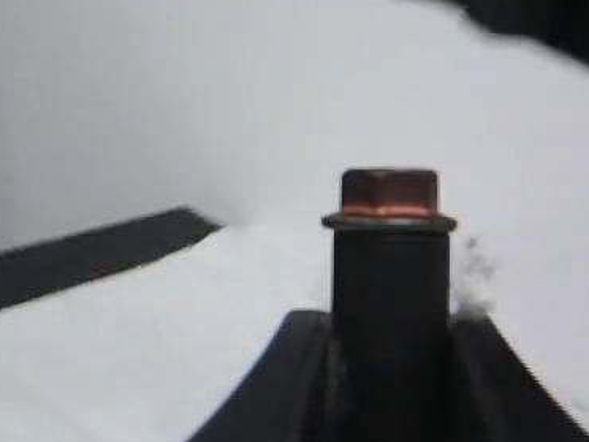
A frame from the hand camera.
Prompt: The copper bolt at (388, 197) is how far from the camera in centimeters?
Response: That's 11.0 cm.

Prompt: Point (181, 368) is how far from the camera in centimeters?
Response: That's 68.2 cm.

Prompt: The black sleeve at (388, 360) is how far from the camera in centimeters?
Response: That's 10.7 cm.

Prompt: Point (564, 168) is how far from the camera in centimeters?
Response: That's 63.8 cm.

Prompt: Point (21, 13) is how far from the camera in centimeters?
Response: That's 87.9 cm.

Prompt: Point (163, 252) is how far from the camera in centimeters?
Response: That's 86.7 cm.

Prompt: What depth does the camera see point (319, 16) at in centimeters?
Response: Around 71.6 cm.

